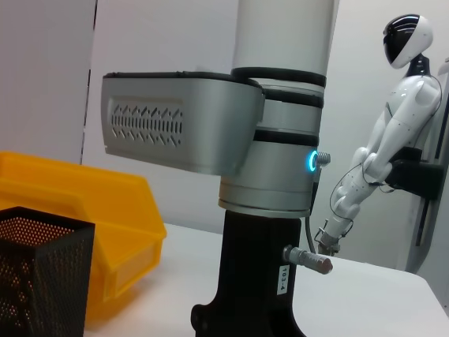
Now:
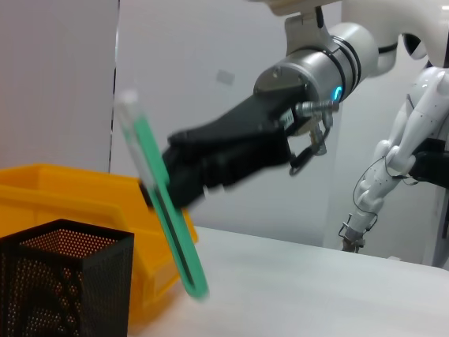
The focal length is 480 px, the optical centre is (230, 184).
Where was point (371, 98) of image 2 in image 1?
[351, 105]
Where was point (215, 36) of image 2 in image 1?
[195, 31]
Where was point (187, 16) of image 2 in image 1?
[166, 9]
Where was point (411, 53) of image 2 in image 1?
[391, 62]
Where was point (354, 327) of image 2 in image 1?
[321, 328]
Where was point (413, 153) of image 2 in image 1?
[389, 161]
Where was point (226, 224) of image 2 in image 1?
[199, 223]
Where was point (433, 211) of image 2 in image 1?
[408, 219]
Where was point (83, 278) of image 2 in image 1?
[34, 267]
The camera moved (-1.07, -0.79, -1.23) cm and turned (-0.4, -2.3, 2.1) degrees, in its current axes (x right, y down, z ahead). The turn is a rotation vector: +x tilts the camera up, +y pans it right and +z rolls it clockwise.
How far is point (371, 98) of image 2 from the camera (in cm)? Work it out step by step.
Same point in image 1: (351, 105)
Lens distortion: small
Without the rotation = (351, 105) rotated by (0.4, 2.3, -2.1) degrees = (369, 96)
Parallax in x = 369 - 371 = -2 px, too small to triangulate
Estimated depth ≈ 236.7 cm
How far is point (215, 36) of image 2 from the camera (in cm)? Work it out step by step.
Same point in image 1: (195, 31)
Lens distortion: small
Without the rotation = (195, 31) rotated by (0.4, 2.3, -2.1) degrees = (209, 29)
Parallax in y = 29 - 36 = -7 px, too small to triangulate
Estimated depth ≈ 80.4 cm
